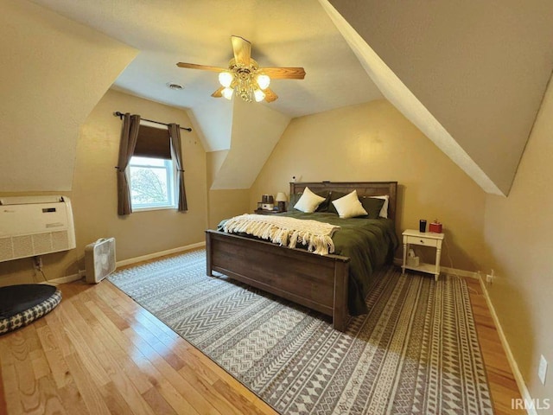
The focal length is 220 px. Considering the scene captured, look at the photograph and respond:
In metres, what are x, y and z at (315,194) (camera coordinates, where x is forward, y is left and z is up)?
(3.92, -0.70, 0.24)

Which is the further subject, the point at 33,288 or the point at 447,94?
the point at 33,288

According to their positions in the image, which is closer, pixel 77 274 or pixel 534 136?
pixel 534 136

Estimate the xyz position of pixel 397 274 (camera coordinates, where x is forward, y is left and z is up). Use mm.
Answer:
(3041, -1669, -927)

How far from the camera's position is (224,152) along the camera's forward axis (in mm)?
4164

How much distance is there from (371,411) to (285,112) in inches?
166

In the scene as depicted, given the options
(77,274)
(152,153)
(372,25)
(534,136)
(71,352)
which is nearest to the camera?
(372,25)

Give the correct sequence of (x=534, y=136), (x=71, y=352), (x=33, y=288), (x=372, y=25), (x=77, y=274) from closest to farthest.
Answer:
(x=372, y=25), (x=534, y=136), (x=71, y=352), (x=33, y=288), (x=77, y=274)

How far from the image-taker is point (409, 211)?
10.9 ft

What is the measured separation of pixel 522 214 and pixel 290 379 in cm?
189

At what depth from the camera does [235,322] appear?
78.6 inches

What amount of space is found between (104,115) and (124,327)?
113 inches

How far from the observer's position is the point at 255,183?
5.31m

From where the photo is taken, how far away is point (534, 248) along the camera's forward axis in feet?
4.18

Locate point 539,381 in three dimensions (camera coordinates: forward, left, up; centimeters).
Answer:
(110, -131, -87)

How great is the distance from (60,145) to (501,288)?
464cm

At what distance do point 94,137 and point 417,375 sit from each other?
4341 millimetres

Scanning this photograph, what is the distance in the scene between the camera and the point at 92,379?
1392 millimetres

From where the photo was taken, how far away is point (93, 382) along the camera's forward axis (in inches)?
54.1

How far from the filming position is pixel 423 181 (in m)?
3.19

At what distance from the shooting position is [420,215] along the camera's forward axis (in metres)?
3.25

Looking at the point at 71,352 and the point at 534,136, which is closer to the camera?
the point at 534,136

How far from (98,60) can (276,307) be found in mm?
3002
